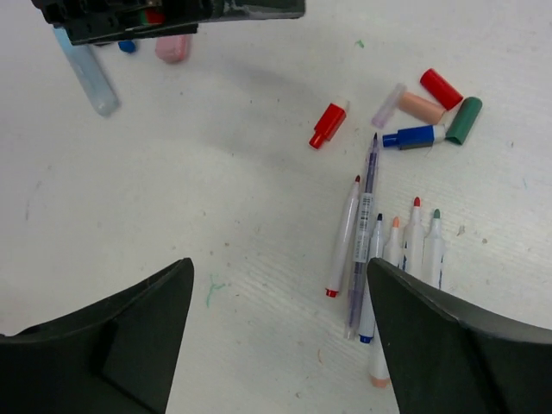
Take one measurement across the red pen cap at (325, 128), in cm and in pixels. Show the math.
Physical size ≈ 3.6 cm
Endpoints: (313, 147), (340, 106)
Size in pixels = √((340 − 313)² + (147 − 106)²) = 49 px
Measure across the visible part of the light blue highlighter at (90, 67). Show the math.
Physical size ≈ 2.5 cm
Endpoints: (76, 75), (99, 63)
Size in pixels = √((99 − 76)² + (75 − 63)²) = 26 px
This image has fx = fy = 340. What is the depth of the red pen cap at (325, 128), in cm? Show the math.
Distance from the camera = focal length × physical size / size in pixels = 340 × 3.6 / 49 = 25.0 cm
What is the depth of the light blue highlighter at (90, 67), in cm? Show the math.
Distance from the camera = focal length × physical size / size in pixels = 340 × 2.5 / 26 = 32.7 cm
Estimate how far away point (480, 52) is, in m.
0.23
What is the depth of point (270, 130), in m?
0.27
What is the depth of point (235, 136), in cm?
28.3
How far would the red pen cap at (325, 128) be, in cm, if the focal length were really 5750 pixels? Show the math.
Distance from the camera = focal length × physical size / size in pixels = 5750 × 3.6 / 49 = 422.4 cm
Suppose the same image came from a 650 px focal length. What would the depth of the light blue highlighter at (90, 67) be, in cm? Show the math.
Distance from the camera = focal length × physical size / size in pixels = 650 × 2.5 / 26 = 62.5 cm
